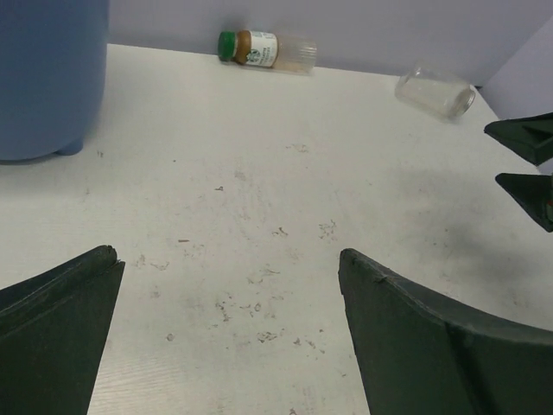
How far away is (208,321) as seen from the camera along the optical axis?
0.38 metres

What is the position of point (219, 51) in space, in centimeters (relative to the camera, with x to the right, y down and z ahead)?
(-9.5, -26.0, 61.9)

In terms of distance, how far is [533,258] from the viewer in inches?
24.27

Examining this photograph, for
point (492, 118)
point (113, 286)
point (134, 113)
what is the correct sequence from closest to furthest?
point (113, 286)
point (134, 113)
point (492, 118)

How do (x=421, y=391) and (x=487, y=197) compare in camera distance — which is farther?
(x=487, y=197)

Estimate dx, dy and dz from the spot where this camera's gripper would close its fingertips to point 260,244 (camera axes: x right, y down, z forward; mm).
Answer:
(0, 26, 308)

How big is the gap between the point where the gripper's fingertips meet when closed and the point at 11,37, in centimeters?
25.1

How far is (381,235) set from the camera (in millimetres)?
533

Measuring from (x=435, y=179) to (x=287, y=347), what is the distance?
0.41 metres

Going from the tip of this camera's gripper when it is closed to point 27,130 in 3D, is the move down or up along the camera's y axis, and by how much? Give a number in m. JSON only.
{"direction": "up", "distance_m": 0.093}

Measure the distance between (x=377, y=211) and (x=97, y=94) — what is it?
40.2 centimetres

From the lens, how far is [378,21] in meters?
0.69

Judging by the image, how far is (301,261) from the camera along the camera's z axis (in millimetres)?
463

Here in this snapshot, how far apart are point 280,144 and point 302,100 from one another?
123 millimetres

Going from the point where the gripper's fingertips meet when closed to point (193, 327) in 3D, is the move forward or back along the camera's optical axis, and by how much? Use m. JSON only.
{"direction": "forward", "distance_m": 0.224}

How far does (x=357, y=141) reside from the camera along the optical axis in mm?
632

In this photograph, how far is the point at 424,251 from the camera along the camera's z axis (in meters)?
0.55

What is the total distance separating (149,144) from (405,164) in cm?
41.1

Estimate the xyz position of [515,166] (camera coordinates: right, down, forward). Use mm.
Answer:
(451, -78, 751)

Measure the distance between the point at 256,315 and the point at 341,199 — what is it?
0.730 feet

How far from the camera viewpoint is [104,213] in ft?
1.33

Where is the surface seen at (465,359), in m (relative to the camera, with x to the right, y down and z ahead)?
(0.032, 0.026, 0.067)

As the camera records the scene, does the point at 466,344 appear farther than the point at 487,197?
No

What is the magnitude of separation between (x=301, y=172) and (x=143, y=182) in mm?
225

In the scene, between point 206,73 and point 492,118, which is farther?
point 492,118

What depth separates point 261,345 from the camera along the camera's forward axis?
1.271 ft

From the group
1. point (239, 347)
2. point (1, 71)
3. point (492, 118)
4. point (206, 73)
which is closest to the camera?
point (1, 71)
